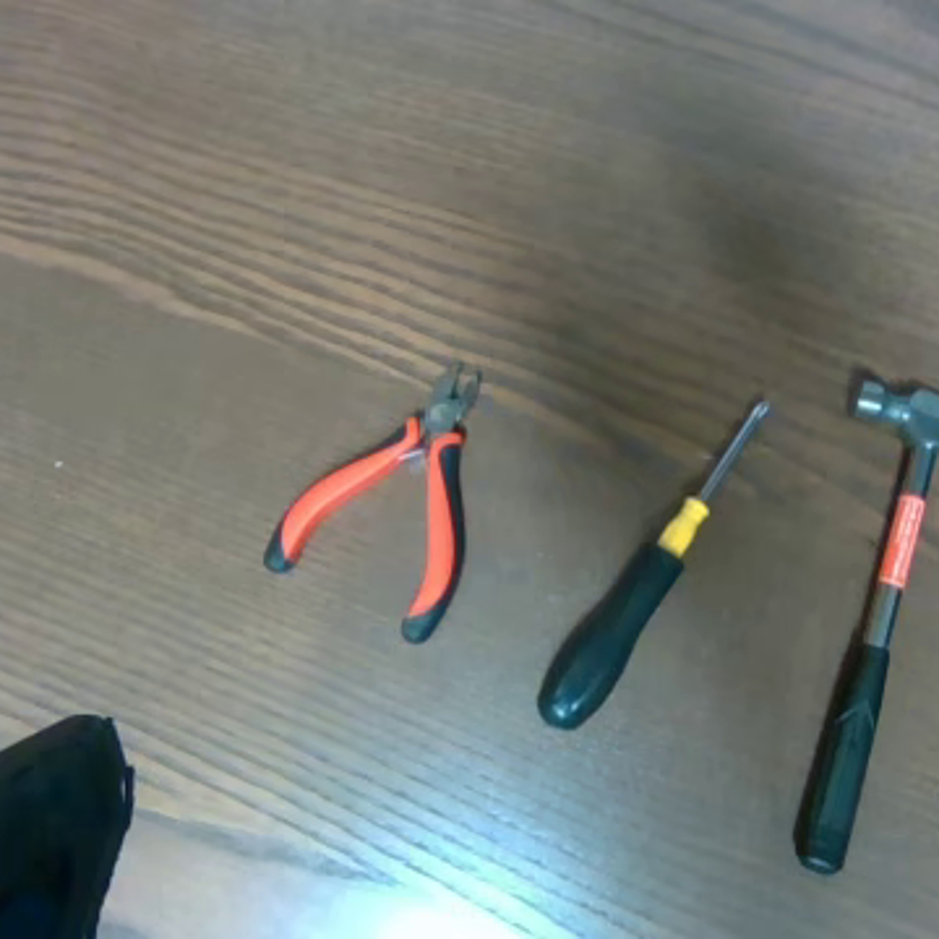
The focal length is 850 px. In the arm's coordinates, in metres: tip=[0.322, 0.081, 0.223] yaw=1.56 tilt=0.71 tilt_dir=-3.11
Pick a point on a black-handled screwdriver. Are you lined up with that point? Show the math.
Black-handled screwdriver: pixel (590, 663)
Going straight down, the gripper lands at: (555, 716)
Offset right in the image ≈ 0.013 m
Offset up in the image ≈ 0.019 m
Image right, in the arm's axes = (cos(yaw), sin(yaw)) = (cos(1.56), sin(1.56)) = (0.011, 1.000)
Image up, in the arm's axes = (-sin(yaw), cos(yaw)) = (-1.000, 0.011)
Move = offset right * image right + offset up * image up = 0.013 * (0.011, 1.000) + 0.019 * (-1.000, 0.011) = (-0.019, 0.013) m
Goal = tip + move = (0.322, 0.081) + (-0.019, 0.013) = (0.303, 0.094) m
Length of the move = sqrt((-0.019)^2 + 0.013^2) = 0.023 m
Lined up (within 0.02 m)? 0.023 >= 0.02, so no
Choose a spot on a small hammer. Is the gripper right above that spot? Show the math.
Small hammer: pixel (914, 408)
Going straight down, the gripper lands at: (555, 716)
Offset right in the image ≈ 0.140 m
Offset up in the image ≈ 0.119 m
Image right, in the arm's axes = (cos(yaw), sin(yaw)) = (cos(1.56), sin(1.56)) = (0.011, 1.000)
Image up, in the arm's axes = (-sin(yaw), cos(yaw)) = (-1.000, 0.011)
Move = offset right * image right + offset up * image up = 0.140 * (0.011, 1.000) + 0.119 * (-1.000, 0.011) = (-0.117, 0.141) m
Goal = tip + move = (0.322, 0.081) + (-0.117, 0.141) = (0.205, 0.222) m
Length of the move = sqrt((-0.117)^2 + 0.141^2) = 0.183 m
Lined up (within 0.02 m)? 0.183 >= 0.02, so no
